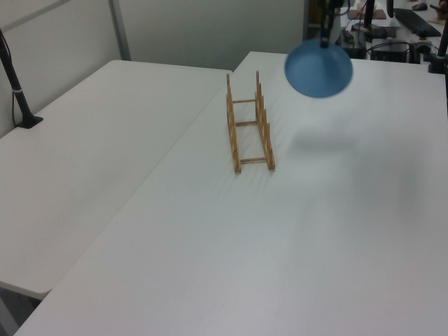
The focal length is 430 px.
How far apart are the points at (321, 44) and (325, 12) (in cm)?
11.6
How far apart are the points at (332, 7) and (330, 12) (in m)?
0.014
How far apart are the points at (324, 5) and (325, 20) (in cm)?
4.6
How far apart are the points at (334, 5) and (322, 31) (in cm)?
7.4
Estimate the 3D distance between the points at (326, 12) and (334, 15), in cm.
3.3
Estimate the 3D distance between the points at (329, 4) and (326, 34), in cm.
9.1
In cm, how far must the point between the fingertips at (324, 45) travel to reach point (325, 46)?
1.1
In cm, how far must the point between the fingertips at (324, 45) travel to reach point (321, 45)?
1.3
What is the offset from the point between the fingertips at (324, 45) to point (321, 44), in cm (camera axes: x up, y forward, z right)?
-0.1, -0.9, -1.1
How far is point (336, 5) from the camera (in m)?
1.152
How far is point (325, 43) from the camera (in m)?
1.254
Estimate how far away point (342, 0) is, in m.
1.155
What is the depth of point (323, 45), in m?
1.264
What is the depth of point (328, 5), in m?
1.152
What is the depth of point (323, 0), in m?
1.148
